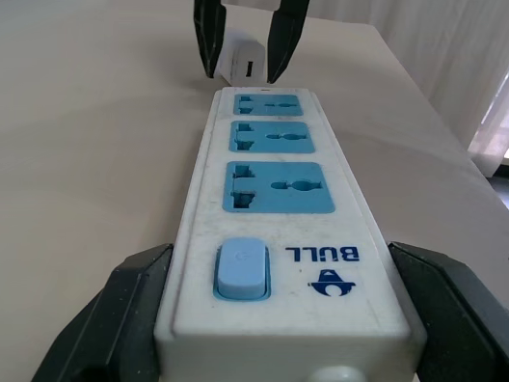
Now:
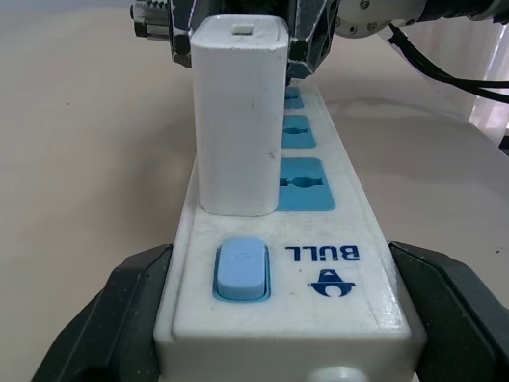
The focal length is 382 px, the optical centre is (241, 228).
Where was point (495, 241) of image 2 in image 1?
[483, 275]
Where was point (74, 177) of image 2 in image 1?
[81, 157]
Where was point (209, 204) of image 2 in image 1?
moved
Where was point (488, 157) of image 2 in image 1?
[486, 190]
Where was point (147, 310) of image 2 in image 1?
on the gripper
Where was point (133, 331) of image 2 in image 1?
on the gripper
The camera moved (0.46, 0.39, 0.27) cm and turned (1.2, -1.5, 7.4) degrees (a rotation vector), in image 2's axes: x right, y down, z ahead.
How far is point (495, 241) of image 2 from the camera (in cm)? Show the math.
Same point in image 1: (483, 275)
Lens distortion: small
Without the rotation = (483, 275) rotated by (-1.2, 1.5, -7.4) degrees = (502, 251)
Parallax in y = 251 - 241 = 10 px
Pixels from centre = 251 - 228 = 23 px
Depth = (focal length · move down - pixels from centre · move ahead) / parallax = (382 · 0.39 - 23 · 0.27) / 10 = (148.98 - 6.21) / 10 = 142.77 / 10 = 14.3 cm
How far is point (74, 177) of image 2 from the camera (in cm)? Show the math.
Same point in image 1: (81, 157)
Lens distortion: small
Without the rotation = (81, 157) rotated by (-1.2, 1.5, -7.4) degrees = (86, 186)
Parallax in x = 86 - 74 = 12 px
Pixels from centre = 86 - 241 = -155 px
Depth = (focal length · move right - pixels from centre · move ahead) / parallax = (382 · 0.46 - (-155) · 0.27) / 12 = (175.72 - (-41.85)) / 12 = 217.57 / 12 = 18.1 cm
